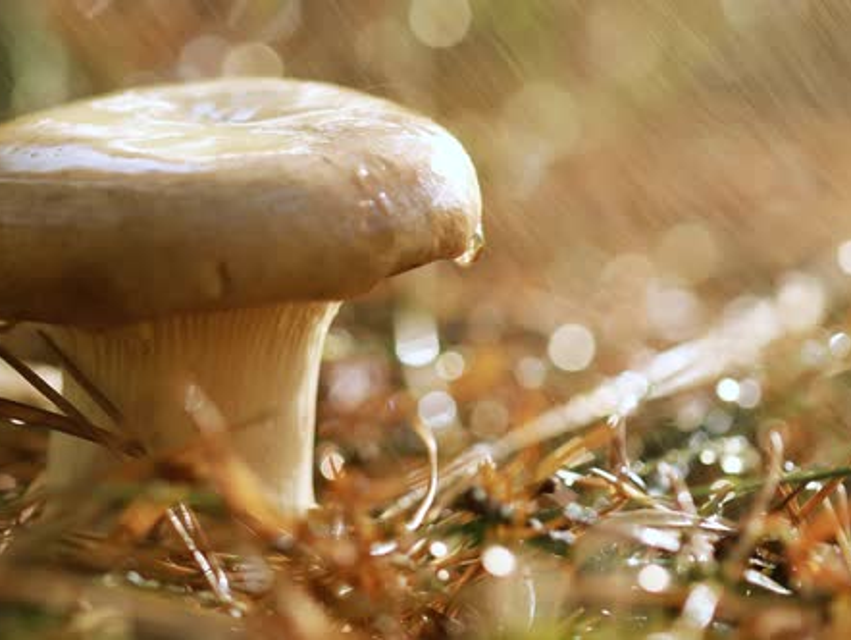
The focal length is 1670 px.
A gripper closing on the mushroom stem needs an opening of about 3 cm.
The distance between the lens and the mushroom stem is 21 cm.
The z-distance from the camera to the brown pine needle at (16, 411) is 21 cm.
